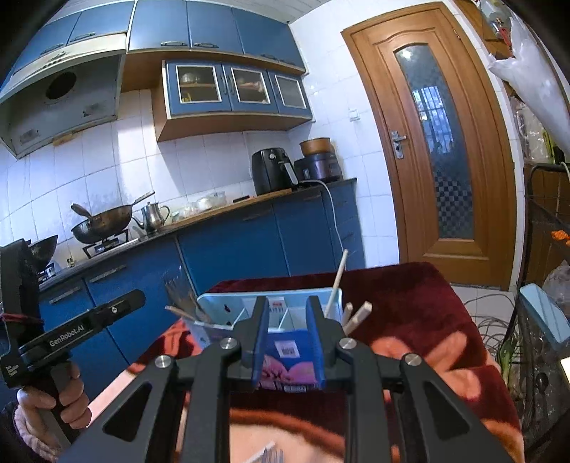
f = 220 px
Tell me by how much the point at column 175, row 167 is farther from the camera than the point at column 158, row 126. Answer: 19.3 centimetres
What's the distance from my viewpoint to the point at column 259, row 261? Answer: 97.0 centimetres
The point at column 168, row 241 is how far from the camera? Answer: 69.3 centimetres
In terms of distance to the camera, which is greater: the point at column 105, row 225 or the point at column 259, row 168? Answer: the point at column 259, row 168
